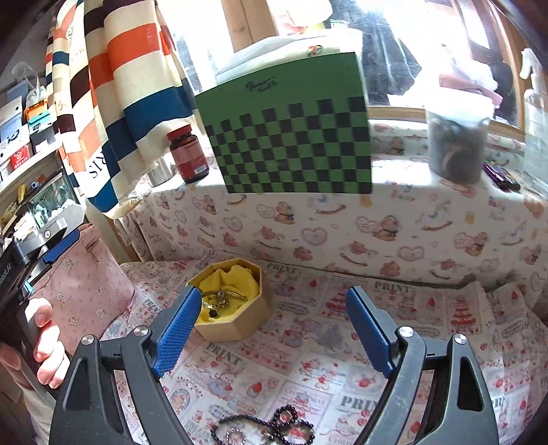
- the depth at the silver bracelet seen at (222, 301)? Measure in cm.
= 28.1
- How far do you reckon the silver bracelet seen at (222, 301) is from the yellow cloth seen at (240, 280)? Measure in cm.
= 4.1
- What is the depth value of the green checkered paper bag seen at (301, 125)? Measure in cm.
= 17.1
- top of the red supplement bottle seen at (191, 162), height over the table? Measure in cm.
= 23.5
